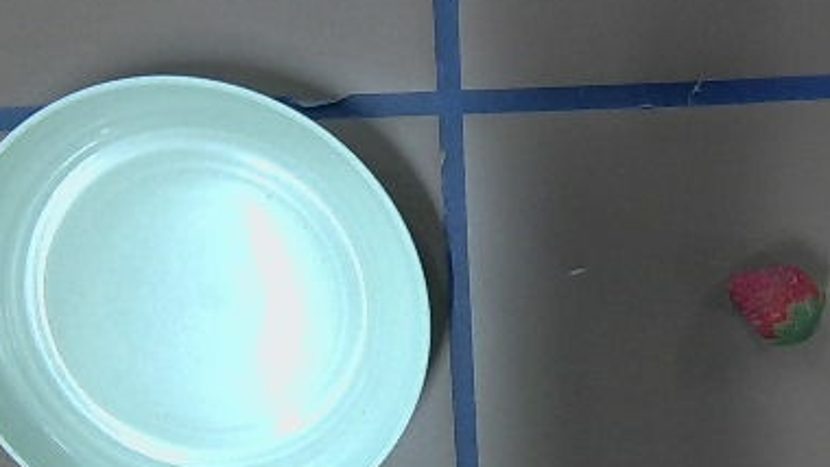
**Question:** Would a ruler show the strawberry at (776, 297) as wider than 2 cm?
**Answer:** yep

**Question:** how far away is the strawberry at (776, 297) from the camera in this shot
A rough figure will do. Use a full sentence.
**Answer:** The camera is separated from the strawberry at (776, 297) by 41 cm.

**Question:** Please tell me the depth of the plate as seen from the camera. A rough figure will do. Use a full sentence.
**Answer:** The camera is separated from the plate by 43 cm.

